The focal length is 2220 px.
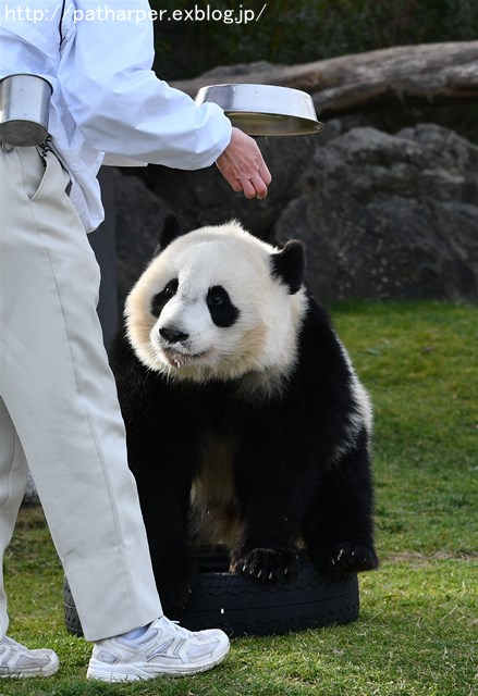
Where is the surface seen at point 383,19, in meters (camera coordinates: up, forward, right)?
(3.96, 26.67, 1.74)

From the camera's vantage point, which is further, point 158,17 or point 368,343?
point 158,17

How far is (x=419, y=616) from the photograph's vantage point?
23.0 feet

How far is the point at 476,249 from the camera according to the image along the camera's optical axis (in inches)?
789

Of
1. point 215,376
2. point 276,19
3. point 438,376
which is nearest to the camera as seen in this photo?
point 215,376

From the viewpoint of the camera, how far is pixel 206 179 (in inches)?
829

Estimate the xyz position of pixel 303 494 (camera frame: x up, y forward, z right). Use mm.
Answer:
(-456, 6910, 200)

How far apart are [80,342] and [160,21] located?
2008 cm

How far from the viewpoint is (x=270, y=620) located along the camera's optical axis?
6.62 m

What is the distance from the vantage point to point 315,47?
25859 mm

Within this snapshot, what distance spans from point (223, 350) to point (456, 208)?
13.8m

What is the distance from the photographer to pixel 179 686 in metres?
5.27

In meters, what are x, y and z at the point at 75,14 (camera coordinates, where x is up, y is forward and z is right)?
(0.77, 5.14, -0.38)

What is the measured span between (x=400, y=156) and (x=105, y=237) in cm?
886

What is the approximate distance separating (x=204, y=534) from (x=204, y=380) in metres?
1.19

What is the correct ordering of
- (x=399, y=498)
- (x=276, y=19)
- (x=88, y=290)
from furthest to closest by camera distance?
(x=276, y=19) > (x=399, y=498) > (x=88, y=290)

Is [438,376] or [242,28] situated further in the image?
[242,28]

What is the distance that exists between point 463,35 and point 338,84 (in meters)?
8.11

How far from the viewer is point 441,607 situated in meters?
7.26

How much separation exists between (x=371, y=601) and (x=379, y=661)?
189 cm

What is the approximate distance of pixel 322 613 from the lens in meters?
6.79

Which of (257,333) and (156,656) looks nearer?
(156,656)

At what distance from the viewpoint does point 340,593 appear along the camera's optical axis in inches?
270
